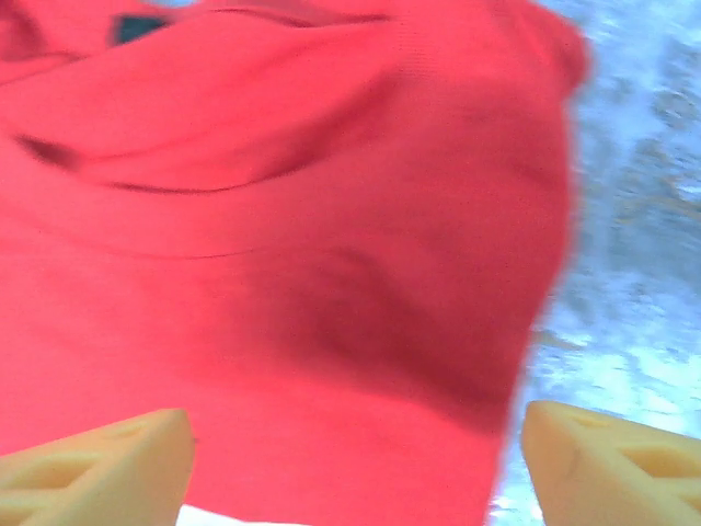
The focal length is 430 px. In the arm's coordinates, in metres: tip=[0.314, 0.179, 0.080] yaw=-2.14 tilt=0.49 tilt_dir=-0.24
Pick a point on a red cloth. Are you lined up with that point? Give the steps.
Red cloth: pixel (283, 213)
Going straight down, the gripper lands at: (382, 370)
Error right in the picture ≈ -0.032 m
Error up in the picture ≈ 0.053 m
Picture right, in the arm's axes = (cos(yaw), sin(yaw)) = (cos(-2.14), sin(-2.14)) = (-0.539, -0.842)
Picture up, in the arm's axes = (-sin(yaw), cos(yaw)) = (0.842, -0.539)
Move = error right · picture right + error up · picture up = -0.032 · (-0.539, -0.842) + 0.053 · (0.842, -0.539) = (0.062, -0.002) m
Goal = tip + move = (0.314, 0.179) + (0.062, -0.002) = (0.376, 0.177) m
Distance to move = √(0.062² + (-0.002)²) = 0.062 m
Lined up (within 0.02 m)? 0.062 ≥ 0.02, so no
